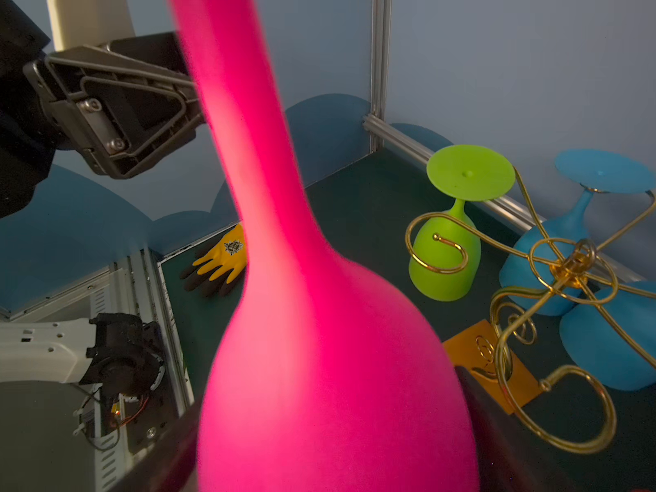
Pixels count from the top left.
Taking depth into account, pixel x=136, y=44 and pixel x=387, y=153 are 796mm apart.
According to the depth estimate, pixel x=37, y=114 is 201mm from the camera.
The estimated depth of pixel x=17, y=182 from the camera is 222mm.
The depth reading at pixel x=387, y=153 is 881mm.
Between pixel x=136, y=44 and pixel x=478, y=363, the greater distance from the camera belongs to pixel x=478, y=363.
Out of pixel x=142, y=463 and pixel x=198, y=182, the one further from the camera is pixel x=198, y=182.
